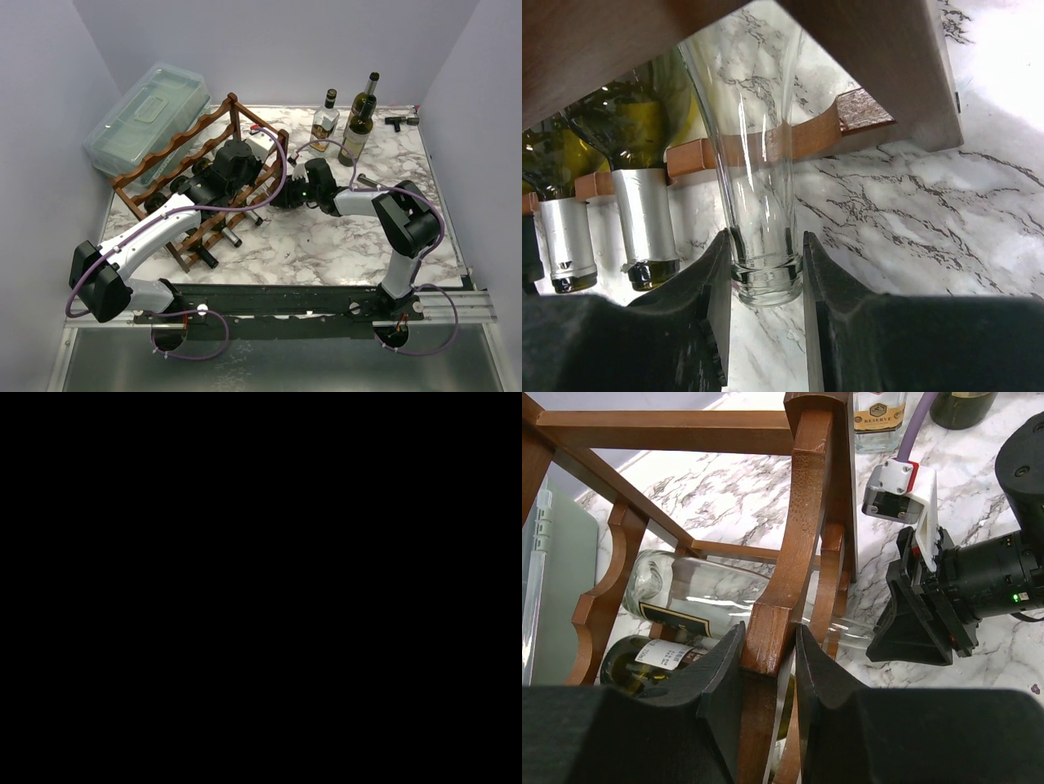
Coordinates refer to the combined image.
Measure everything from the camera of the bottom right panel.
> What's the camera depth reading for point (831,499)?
From the lens, point (831,499) is about 21.1 centimetres away.
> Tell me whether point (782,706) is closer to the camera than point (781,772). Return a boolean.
True
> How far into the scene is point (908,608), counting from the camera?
From the look of it, point (908,608) is 24.9 centimetres from the camera.
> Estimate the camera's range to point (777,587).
Point (777,587) sits 13.5 centimetres from the camera.
